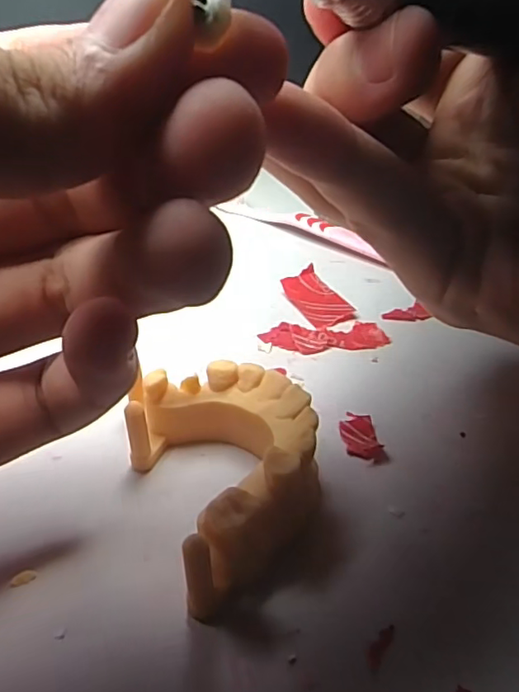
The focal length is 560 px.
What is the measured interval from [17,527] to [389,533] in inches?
3.31

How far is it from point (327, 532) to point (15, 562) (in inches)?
2.66

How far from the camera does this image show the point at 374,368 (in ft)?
0.588

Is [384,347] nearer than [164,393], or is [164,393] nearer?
[164,393]

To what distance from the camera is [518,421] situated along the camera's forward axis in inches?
5.92

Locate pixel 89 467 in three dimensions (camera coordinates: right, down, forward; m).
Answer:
(-0.044, 0.031, 0.145)

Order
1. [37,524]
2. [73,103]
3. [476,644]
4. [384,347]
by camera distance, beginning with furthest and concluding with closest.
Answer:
[384,347] > [37,524] > [476,644] > [73,103]

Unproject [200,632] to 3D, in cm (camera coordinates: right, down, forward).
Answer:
(-1.1, 5.4, 10.6)

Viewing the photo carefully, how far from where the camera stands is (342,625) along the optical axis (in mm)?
107

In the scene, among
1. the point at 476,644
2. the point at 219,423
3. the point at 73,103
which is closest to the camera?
the point at 73,103

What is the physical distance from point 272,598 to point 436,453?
0.193ft

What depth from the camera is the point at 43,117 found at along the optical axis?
0.070m

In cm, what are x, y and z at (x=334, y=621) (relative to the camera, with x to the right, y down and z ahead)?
(1.4, 5.2, 10.8)

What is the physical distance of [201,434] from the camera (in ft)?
0.493

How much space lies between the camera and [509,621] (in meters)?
0.106

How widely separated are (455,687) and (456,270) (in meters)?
0.079

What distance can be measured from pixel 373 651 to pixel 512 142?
4.82 inches

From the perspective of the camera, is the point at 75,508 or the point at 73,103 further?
the point at 75,508

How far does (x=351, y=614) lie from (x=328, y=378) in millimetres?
78

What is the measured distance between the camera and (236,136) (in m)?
0.075

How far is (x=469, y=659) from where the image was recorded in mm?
101

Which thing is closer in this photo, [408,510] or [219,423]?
[408,510]

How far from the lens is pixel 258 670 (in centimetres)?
10.0
